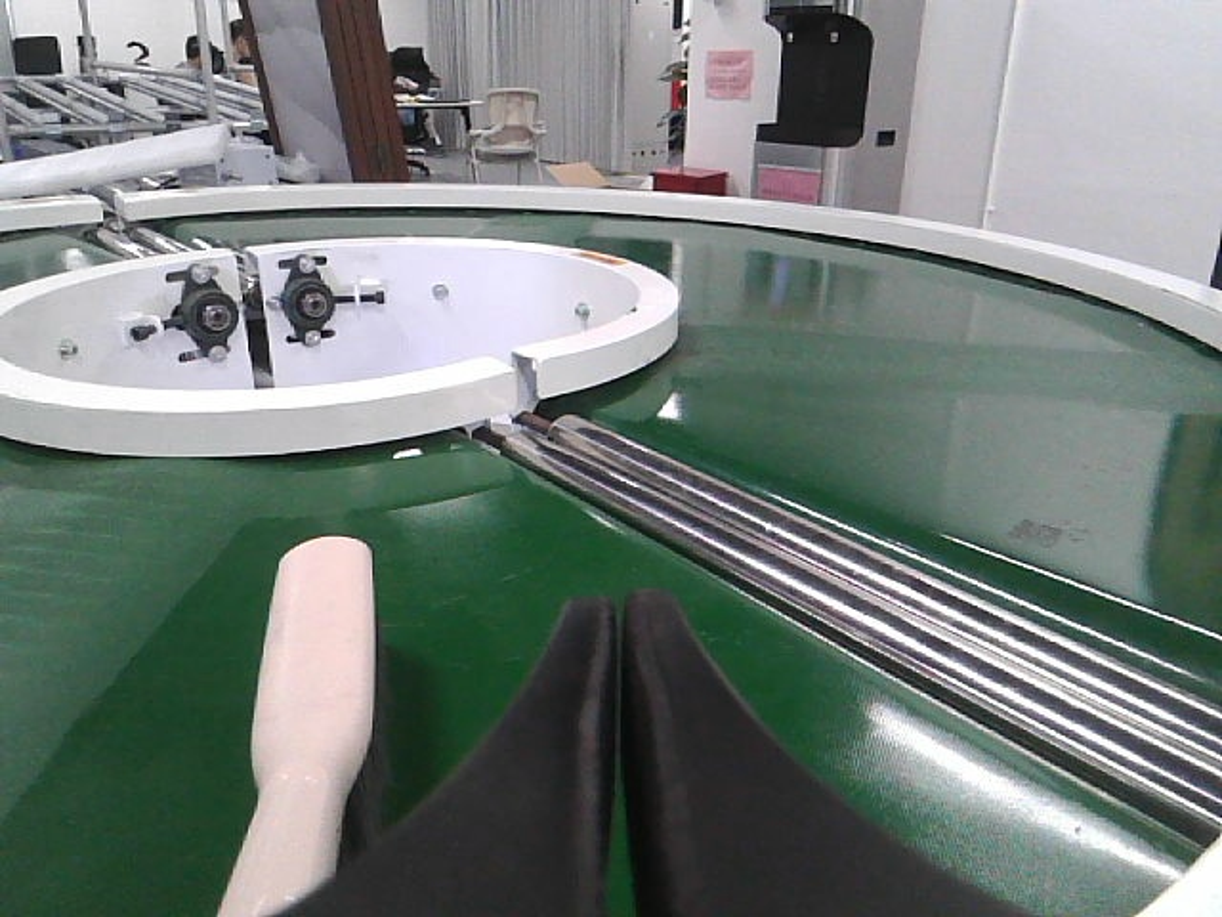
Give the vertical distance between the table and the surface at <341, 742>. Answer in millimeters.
It's 60 millimeters up.

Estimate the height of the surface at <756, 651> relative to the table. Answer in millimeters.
Its height is 0 millimeters.

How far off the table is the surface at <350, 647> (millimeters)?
Its height is 57 millimeters.

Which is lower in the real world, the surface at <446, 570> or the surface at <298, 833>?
The surface at <446, 570> is lower.

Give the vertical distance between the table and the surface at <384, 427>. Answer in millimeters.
It's 17 millimeters up.

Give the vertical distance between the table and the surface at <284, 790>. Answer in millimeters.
It's 68 millimeters up.

